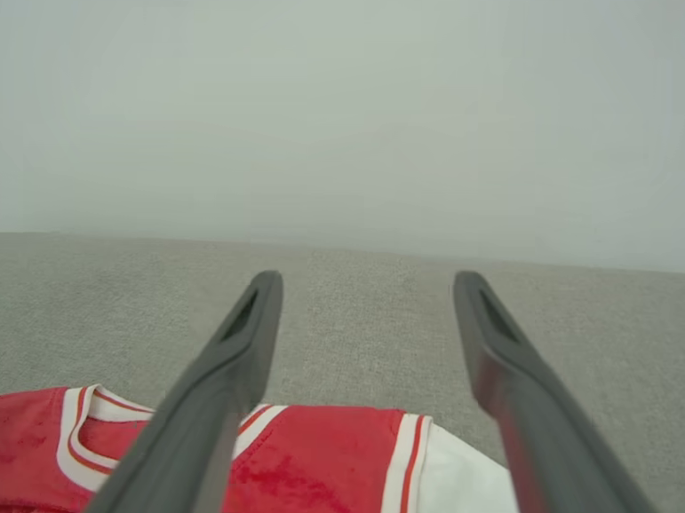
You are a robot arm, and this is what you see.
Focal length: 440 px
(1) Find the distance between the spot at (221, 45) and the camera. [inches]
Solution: 22.1
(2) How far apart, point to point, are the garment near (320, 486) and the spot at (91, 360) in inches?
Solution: 8.7
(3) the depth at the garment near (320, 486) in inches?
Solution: 9.0
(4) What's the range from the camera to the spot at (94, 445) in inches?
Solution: 10.4
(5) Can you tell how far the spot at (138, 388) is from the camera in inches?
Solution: 12.5
